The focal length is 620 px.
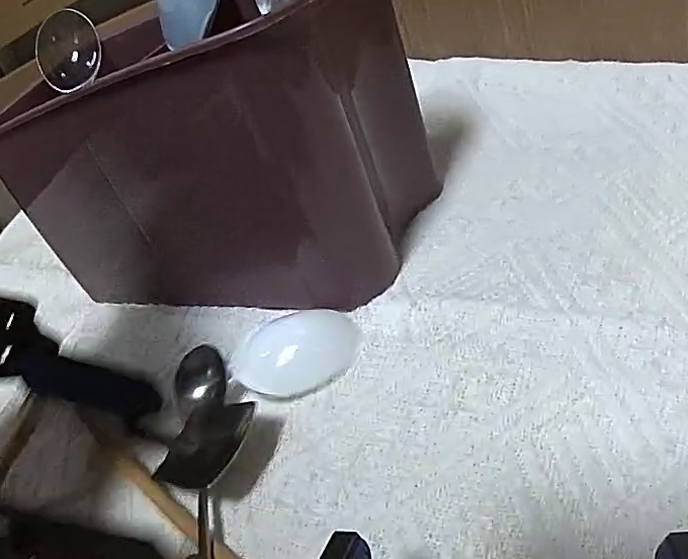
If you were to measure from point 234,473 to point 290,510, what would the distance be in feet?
0.09

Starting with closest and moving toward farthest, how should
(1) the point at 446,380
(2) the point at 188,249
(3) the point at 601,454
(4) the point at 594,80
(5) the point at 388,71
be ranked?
(3) the point at 601,454 < (1) the point at 446,380 < (5) the point at 388,71 < (2) the point at 188,249 < (4) the point at 594,80

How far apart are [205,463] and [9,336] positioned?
8.9 centimetres

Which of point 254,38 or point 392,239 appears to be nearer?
point 254,38

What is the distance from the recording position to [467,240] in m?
0.22

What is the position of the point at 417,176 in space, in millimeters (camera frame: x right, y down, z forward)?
(27, -39, 237)

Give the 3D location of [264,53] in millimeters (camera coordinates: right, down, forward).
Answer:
(-24, -61, 160)

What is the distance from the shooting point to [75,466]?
0.22 meters

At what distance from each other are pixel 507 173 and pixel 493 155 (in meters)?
0.02

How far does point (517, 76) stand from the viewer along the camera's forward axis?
29.9cm

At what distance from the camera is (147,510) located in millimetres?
191

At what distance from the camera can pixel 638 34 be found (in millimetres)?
266

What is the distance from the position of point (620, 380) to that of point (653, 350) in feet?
0.04

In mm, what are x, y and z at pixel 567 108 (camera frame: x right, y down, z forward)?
(96, -80, 263)

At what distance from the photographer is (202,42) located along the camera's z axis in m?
0.16

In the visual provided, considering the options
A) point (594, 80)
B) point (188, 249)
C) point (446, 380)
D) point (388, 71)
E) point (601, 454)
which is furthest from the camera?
point (594, 80)

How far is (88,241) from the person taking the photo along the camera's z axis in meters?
0.26

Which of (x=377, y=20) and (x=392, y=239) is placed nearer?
(x=377, y=20)

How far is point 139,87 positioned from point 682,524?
0.635 feet

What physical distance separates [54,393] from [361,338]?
0.372 ft

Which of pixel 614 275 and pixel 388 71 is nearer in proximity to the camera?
pixel 614 275

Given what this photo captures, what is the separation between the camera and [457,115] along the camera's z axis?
0.950ft

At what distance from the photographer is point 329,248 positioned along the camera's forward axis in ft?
0.67
